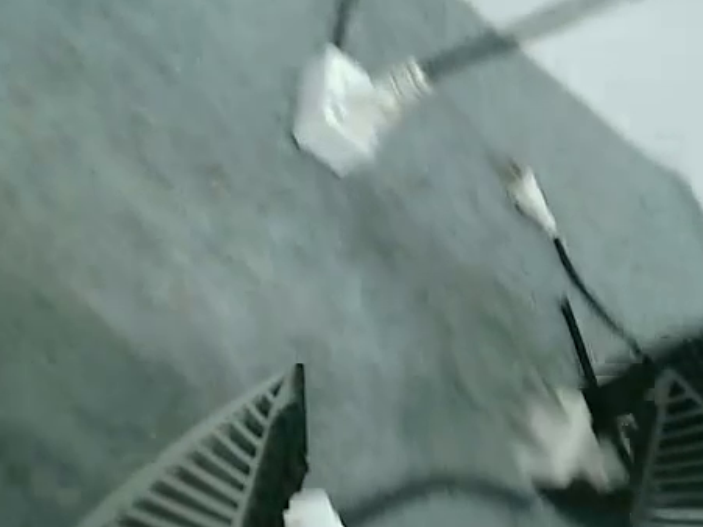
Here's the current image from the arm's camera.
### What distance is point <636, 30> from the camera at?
49.4cm, roughly.

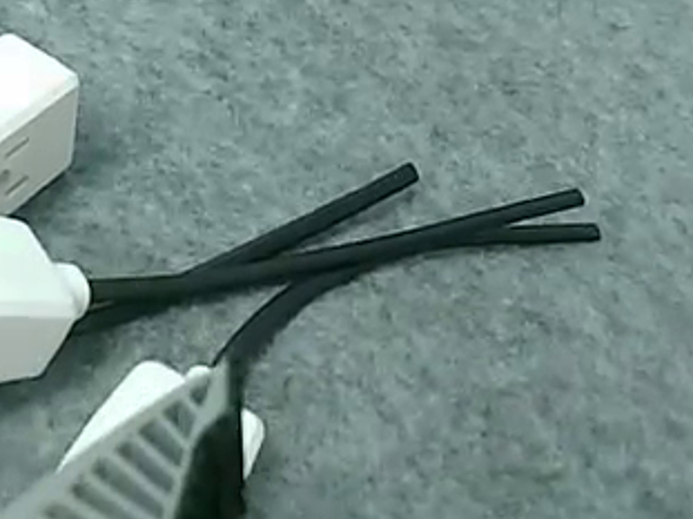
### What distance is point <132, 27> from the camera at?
22.0cm, roughly.

